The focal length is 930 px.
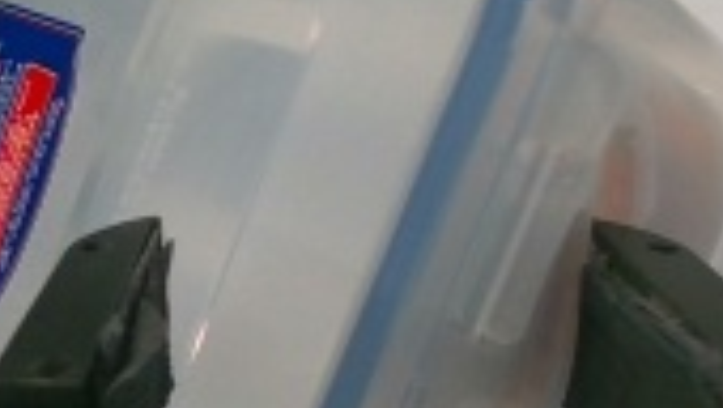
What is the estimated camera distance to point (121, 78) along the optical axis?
0.171 meters

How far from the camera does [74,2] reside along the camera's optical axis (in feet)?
0.617

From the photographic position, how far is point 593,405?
0.307 ft

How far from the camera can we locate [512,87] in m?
0.085

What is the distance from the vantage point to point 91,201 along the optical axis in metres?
0.170

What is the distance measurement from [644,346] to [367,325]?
0.080 feet

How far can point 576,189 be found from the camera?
0.094 m

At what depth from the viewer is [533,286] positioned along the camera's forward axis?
3.68 inches

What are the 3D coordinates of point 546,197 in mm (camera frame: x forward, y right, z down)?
(91, 18, -1)

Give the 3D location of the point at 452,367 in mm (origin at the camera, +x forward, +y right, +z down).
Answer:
(89, 9, 16)

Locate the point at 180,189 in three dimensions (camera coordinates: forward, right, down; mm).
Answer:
(150, -30, -2)

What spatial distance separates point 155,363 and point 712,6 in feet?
0.467

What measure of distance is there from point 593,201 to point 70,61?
0.406 feet

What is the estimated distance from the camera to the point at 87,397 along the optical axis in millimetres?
68

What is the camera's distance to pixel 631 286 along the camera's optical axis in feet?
0.293
